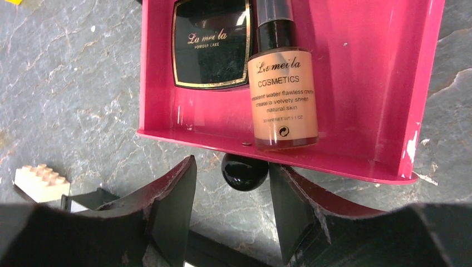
**Question:** Checking alignment with the pink case tray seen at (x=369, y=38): does the arm go left or right?
**Answer:** Right

**Question:** How much further along its pointing direction must the tool tip go to reach the level of the pink case tray?
**Answer:** Approximately 1.8 inches

